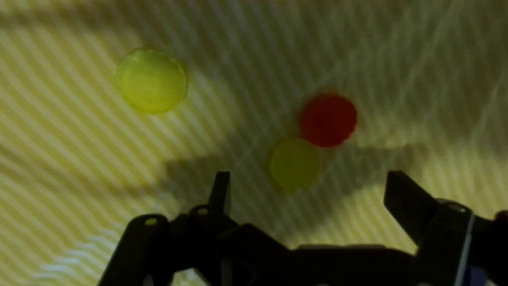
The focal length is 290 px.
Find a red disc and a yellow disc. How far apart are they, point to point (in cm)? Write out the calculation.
Red disc: at (330, 120), depth: about 16.1 cm
Yellow disc: at (295, 164), depth: about 17.2 cm
Gap across the image: about 3.1 cm
Depth gap = 17.2 - 16.1 = 1.1 cm
Total distance = sqrt(gap across the image^2 + depth gap^2) = sqrt(3.1^2 + 1.1^2) = 3.3 cm
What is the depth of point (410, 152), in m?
0.181
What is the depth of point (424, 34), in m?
0.154
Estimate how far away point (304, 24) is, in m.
0.144
